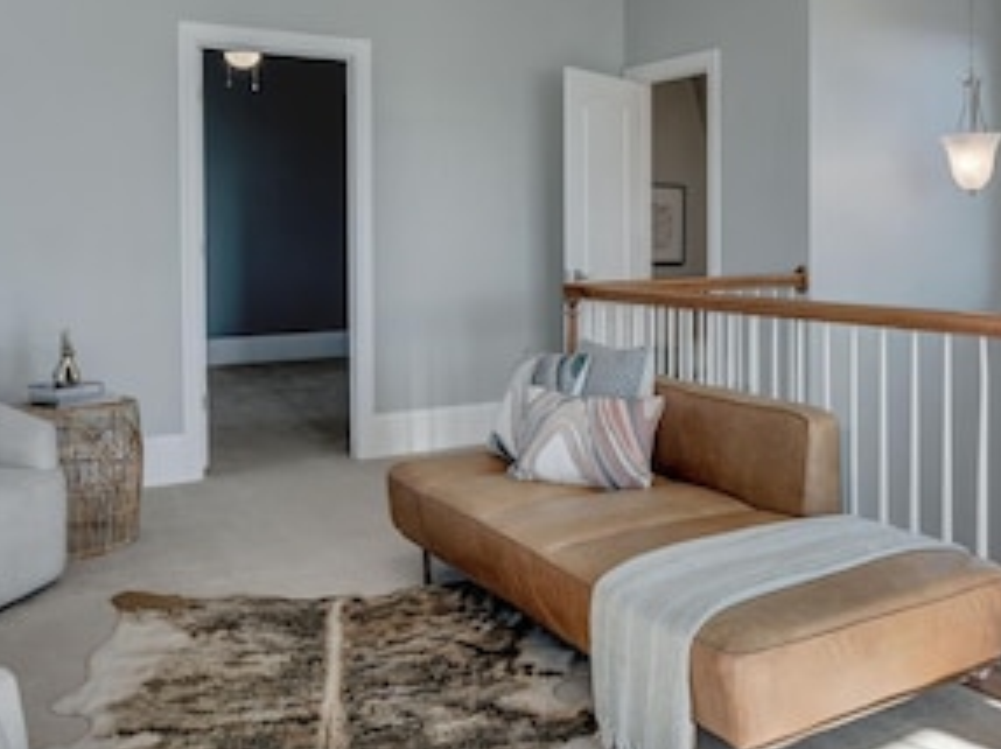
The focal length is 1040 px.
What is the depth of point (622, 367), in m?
3.471
